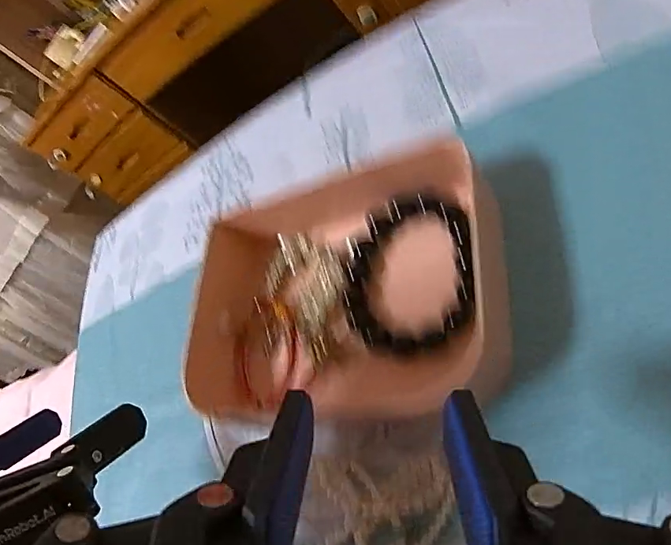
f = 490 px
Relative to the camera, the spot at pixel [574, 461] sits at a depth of 7 inches.
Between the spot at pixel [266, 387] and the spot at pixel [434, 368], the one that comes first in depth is the spot at pixel [434, 368].
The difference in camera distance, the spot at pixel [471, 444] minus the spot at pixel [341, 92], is -11 inches.
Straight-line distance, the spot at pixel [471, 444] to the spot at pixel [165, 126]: 45 inches.
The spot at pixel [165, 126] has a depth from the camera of 42 inches.
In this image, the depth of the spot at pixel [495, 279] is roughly 8 inches.
